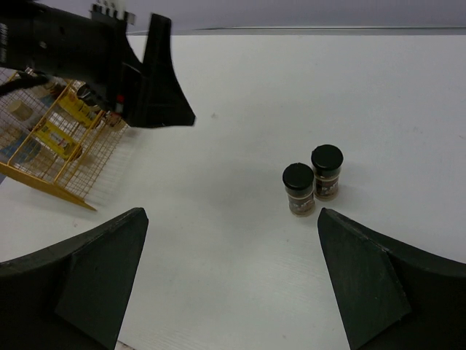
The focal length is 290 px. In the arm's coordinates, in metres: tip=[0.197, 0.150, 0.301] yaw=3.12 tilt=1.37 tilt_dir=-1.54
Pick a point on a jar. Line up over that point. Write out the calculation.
Jar: at (328, 156)
Spot straight below the gripper: (287, 289)
Offset right in the image: about 0.076 m
Offset up in the image: about 0.149 m
Image right, in the arm's axes = (cos(yaw), sin(yaw)) = (cos(3.12), sin(3.12)) = (-1.000, 0.022)
Image up, in the arm's axes = (-sin(yaw), cos(yaw)) = (-0.022, -1.000)
Move = offset right * image right + offset up * image up = 0.076 * (-1.000, 0.022) + 0.149 * (-0.022, -1.000) = (-0.079, -0.147) m
Goal = tip + move = (0.197, 0.150) + (-0.079, -0.147) = (0.118, 0.003) m
Length of the move = sqrt((-0.079)^2 + (-0.147)^2) = 0.167 m
Already lined up (within 0.02 m)? 0.167 >= 0.02, so no
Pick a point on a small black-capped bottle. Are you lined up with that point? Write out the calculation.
Small black-capped bottle: at (298, 175)
Spot straight below the gripper: (287, 289)
Offset right in the image: about 0.036 m
Offset up in the image: about 0.127 m
Image right, in the arm's axes = (cos(yaw), sin(yaw)) = (cos(3.12), sin(3.12)) = (-1.000, 0.022)
Image up, in the arm's axes = (-sin(yaw), cos(yaw)) = (-0.022, -1.000)
Move = offset right * image right + offset up * image up = 0.036 * (-1.000, 0.022) + 0.127 * (-0.022, -1.000) = (-0.039, -0.126) m
Goal = tip + move = (0.197, 0.150) + (-0.039, -0.126) = (0.158, 0.024) m
Length of the move = sqrt((-0.039)^2 + (-0.126)^2) = 0.132 m
Lined up (within 0.02 m)? 0.132 >= 0.02, so no
